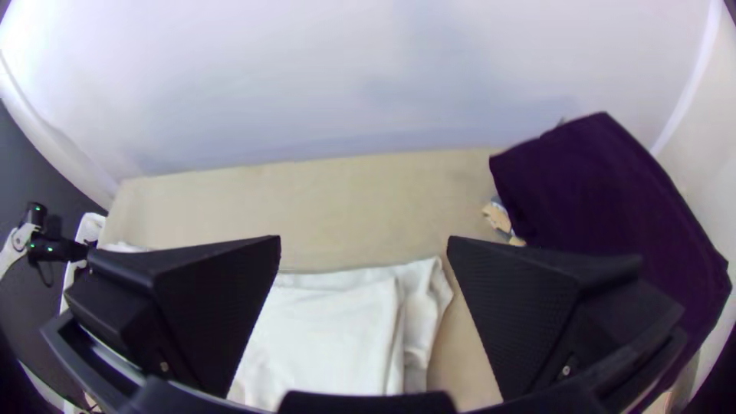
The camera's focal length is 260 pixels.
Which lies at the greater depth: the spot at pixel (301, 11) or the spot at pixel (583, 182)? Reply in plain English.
It would be the spot at pixel (301, 11).

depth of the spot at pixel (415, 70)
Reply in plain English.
Somewhere near 34.0 centimetres.

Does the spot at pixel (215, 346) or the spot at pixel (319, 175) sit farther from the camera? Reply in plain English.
The spot at pixel (319, 175), it's more distant.

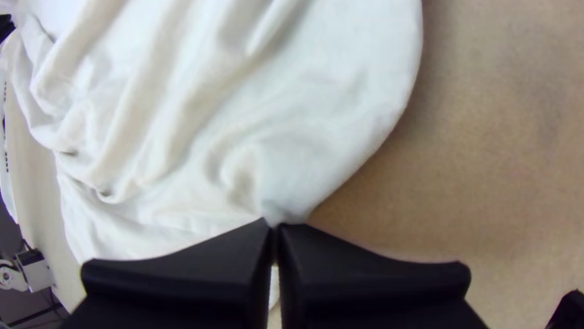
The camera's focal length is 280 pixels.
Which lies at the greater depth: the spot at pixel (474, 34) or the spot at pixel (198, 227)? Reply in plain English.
It would be the spot at pixel (198, 227).

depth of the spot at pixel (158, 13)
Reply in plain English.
Somewhere near 10.8 centimetres.

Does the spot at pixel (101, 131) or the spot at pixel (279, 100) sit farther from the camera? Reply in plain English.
The spot at pixel (101, 131), it's more distant.

